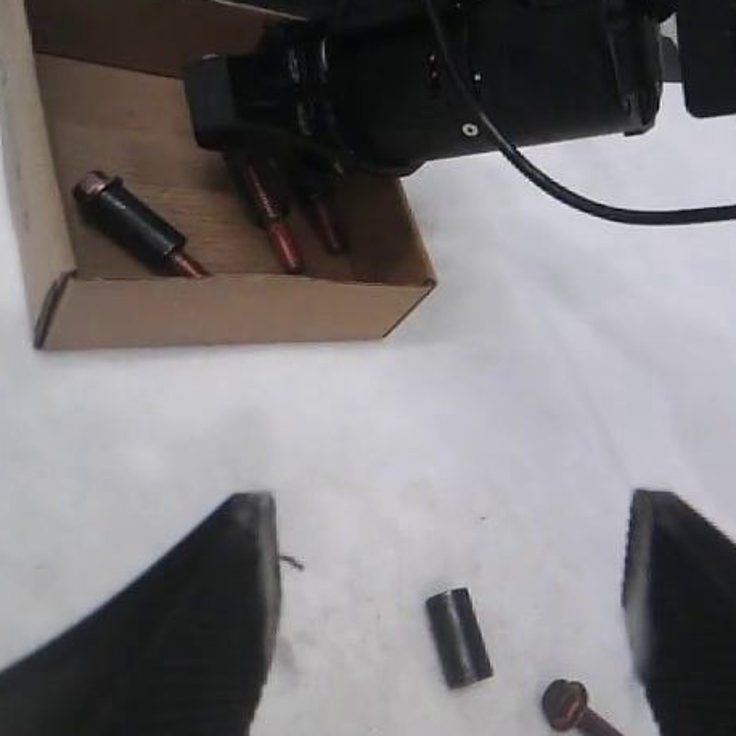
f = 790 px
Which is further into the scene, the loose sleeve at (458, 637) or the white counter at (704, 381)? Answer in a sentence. Comparing the loose sleeve at (458, 637) with the white counter at (704, 381), the object at greater depth is the white counter.
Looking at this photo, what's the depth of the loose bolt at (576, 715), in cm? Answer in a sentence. The estimated depth of the loose bolt at (576, 715) from the camera is 30.5 cm.
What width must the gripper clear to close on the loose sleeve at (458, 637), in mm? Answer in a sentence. To fit around the loose sleeve at (458, 637), the fingers should spread 18 mm.
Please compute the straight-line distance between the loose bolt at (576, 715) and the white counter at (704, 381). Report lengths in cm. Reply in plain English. Straight-line distance, the loose bolt at (576, 715) to the white counter at (704, 381): 23.4 cm.
